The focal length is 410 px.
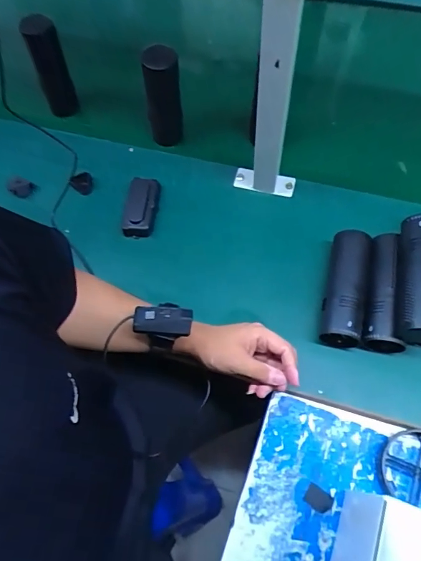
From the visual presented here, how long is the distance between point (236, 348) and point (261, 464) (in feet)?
0.527

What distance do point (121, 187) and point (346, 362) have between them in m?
0.464

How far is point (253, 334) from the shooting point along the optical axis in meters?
0.514

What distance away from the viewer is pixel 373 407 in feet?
1.807

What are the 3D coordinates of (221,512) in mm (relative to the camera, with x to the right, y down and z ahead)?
(31, 644, 1143)

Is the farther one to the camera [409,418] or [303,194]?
[303,194]

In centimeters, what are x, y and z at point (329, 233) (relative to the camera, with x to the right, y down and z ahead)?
(18.7, -7.4, 64.8)

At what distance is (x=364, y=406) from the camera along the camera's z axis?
55.3cm

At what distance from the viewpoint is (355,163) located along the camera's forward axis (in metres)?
0.839

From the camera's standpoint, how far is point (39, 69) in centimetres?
72.1

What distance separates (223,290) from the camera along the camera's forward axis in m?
0.649

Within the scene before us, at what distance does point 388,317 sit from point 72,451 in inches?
16.19

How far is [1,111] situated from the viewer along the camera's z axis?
0.646 m

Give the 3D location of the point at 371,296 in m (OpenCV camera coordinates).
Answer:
(0.217, 0.022, 0.557)

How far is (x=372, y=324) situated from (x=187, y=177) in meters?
0.388

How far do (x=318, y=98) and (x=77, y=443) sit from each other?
0.696 meters

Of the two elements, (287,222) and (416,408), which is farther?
(287,222)

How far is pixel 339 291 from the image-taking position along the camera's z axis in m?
0.558

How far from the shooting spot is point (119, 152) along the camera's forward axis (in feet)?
2.434

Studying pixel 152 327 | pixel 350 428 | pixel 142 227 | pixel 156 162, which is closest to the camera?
pixel 152 327

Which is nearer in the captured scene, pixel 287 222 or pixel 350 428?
pixel 350 428

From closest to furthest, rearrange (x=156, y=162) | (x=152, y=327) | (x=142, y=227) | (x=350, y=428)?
(x=152, y=327)
(x=350, y=428)
(x=142, y=227)
(x=156, y=162)

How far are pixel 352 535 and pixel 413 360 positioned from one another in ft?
0.783
